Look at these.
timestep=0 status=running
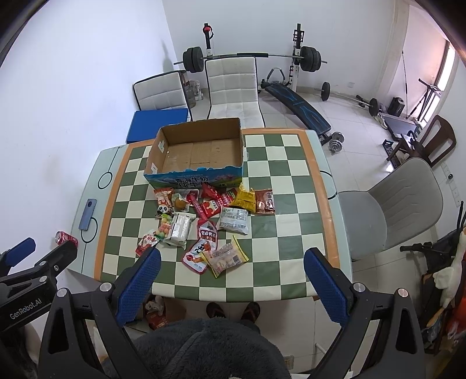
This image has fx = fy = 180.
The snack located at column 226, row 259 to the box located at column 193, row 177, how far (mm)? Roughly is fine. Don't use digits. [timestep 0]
two hundred fifty-eight millimetres
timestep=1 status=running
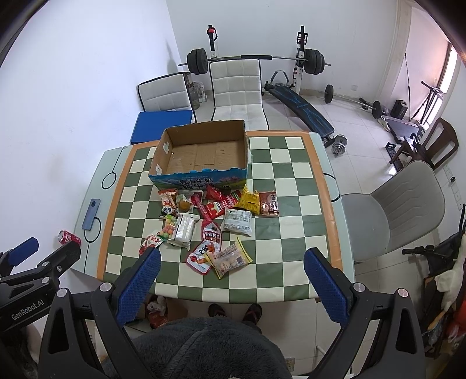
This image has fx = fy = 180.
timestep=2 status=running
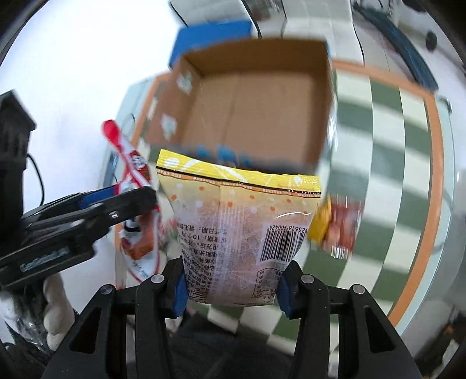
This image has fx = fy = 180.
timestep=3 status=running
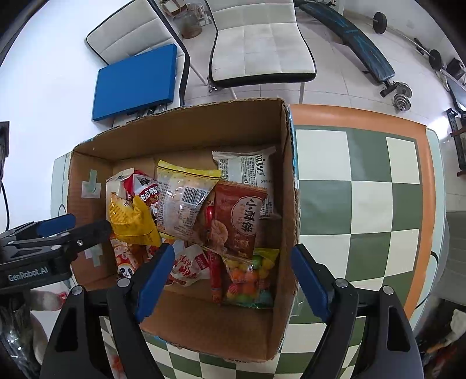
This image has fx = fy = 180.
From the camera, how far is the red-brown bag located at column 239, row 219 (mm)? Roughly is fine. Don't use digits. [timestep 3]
two hundred millimetres
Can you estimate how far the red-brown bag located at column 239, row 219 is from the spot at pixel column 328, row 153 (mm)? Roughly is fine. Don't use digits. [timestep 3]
one hundred fifty-two millimetres
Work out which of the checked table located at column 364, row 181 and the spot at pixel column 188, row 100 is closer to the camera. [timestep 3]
the checked table located at column 364, row 181
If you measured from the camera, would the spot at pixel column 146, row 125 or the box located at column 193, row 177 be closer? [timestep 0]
the box located at column 193, row 177
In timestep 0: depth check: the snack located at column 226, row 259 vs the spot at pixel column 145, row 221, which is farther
the spot at pixel column 145, row 221
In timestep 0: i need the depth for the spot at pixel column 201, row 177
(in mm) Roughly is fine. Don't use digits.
five hundred thirty-three millimetres
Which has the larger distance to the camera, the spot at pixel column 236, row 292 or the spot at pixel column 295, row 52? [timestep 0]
the spot at pixel column 295, row 52
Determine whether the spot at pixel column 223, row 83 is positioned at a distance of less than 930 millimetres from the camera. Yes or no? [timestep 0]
no
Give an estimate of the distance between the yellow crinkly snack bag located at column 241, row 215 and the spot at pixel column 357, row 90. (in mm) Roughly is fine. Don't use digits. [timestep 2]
three hundred ninety-five millimetres
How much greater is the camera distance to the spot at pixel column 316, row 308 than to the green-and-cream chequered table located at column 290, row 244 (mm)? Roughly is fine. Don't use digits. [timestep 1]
four hundred forty-five millimetres
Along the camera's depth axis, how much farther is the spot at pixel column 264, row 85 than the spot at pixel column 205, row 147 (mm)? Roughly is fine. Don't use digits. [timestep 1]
one thousand three hundred five millimetres
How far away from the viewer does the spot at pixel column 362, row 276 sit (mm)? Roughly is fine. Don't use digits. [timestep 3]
one hundred ninety-four millimetres
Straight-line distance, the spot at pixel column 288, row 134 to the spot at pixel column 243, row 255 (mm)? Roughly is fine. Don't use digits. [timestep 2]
two hundred ninety-eight millimetres
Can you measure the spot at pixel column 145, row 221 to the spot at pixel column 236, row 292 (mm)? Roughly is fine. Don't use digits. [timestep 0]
three hundred eighty-five millimetres
